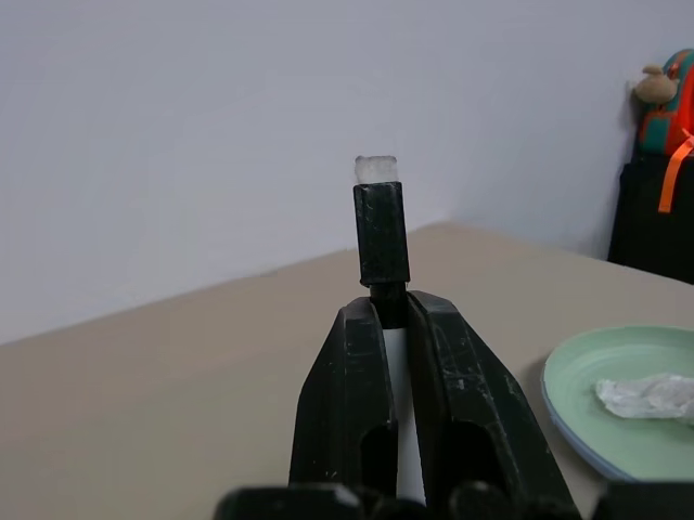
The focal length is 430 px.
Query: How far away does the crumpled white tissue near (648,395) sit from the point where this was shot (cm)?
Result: 30.6 centimeters
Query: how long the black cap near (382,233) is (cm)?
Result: 2.3 centimeters
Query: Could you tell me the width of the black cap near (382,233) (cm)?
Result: 1.1 centimeters
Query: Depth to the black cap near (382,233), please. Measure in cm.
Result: 9.6 centimeters
